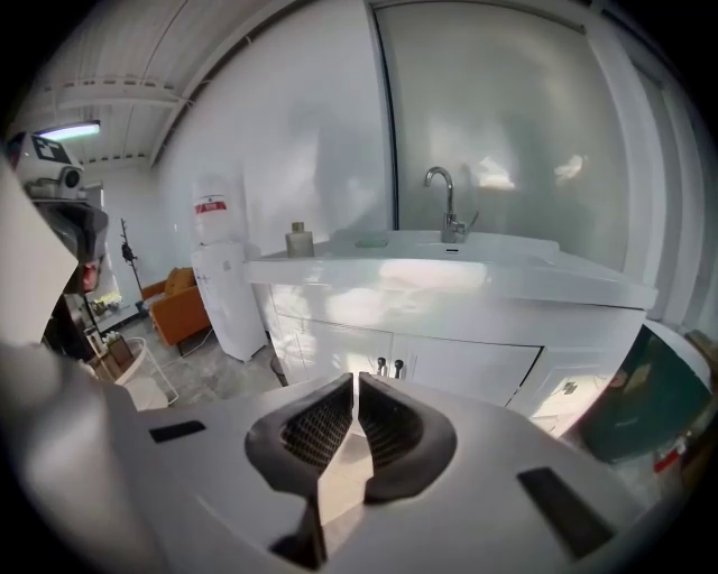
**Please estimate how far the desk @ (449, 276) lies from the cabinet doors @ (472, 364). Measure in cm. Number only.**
19.4

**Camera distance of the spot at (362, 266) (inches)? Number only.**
9.7

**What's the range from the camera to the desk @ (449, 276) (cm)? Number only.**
21.2

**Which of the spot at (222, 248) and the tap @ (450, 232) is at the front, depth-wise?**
tap @ (450, 232)

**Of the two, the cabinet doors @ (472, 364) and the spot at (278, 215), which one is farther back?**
spot at (278, 215)

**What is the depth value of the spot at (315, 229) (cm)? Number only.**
78.9

